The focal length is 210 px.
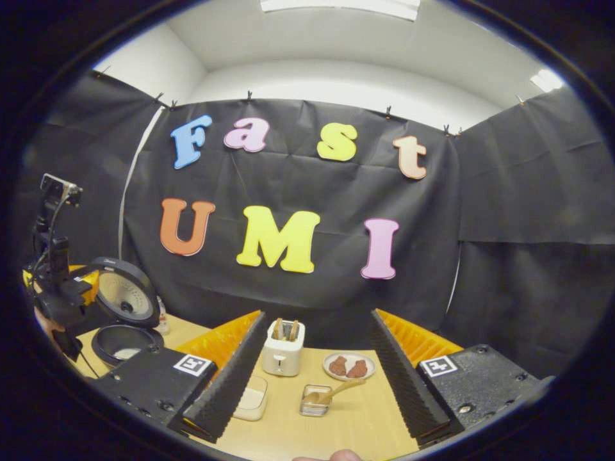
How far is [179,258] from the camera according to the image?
90.3 centimetres

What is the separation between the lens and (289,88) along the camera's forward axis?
1.08 metres

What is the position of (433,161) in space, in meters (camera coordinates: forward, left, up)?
(1.005, -0.745, 0.474)

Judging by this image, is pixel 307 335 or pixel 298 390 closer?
pixel 298 390

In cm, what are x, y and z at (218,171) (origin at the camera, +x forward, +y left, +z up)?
(95.5, 45.7, 34.1)

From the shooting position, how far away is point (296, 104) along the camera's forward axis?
3.437 ft

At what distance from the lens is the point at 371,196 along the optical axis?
0.99m

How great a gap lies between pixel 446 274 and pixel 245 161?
1263 mm

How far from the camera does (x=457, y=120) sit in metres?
1.05

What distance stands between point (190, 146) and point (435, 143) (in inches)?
58.70

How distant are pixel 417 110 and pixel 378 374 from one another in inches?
68.67

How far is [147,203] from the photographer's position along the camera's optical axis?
2.963 feet

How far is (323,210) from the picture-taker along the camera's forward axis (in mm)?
1004

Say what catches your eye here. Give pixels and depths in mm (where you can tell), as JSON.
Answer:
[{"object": "chopstick holder", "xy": [315, 401]}, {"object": "plate", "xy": [348, 365], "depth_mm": 622}, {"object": "wooden spoon", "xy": [339, 389], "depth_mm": 344}, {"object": "toaster", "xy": [283, 348], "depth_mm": 538}, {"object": "tabletop", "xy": [346, 422]}, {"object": "rice cooker", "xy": [122, 319]}]

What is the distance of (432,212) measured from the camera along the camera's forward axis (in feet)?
3.17

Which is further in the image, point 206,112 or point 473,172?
point 206,112

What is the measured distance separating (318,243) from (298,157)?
0.52 meters

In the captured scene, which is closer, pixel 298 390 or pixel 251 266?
pixel 298 390
